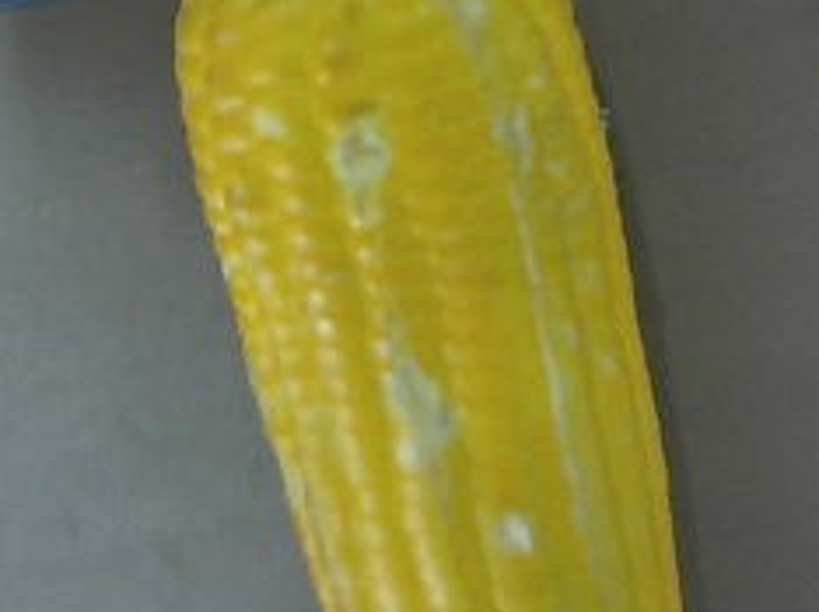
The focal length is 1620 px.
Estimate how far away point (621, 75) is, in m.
0.233
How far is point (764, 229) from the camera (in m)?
0.241
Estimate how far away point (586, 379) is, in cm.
20.1
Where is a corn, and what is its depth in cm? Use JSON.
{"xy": [383, 68], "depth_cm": 18.5}
